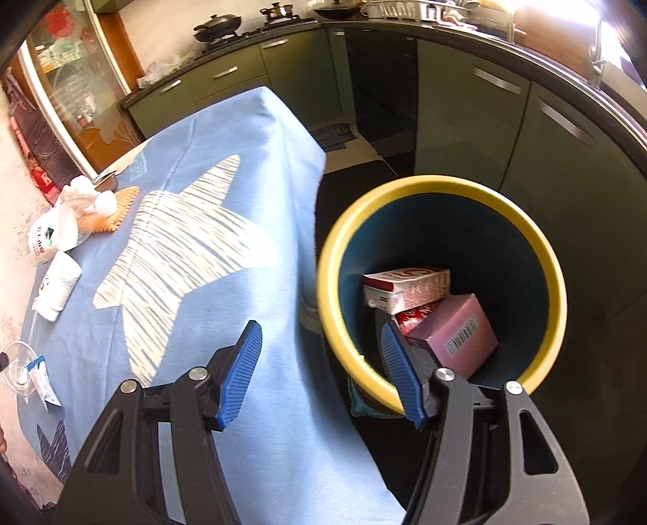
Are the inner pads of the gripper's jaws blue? Yes, they are blue.
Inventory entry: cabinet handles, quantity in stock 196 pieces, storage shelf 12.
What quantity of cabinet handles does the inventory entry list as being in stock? The inventory entry lists 196 pieces in stock.
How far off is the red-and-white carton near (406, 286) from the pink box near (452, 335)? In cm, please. It's about 7.4cm.
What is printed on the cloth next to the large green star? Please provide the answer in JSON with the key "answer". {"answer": "The large star on the cloth is not green; it is cream-coloured with dark stripes."}
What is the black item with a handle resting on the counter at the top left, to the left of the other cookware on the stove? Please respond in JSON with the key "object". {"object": "a lidded pan"}
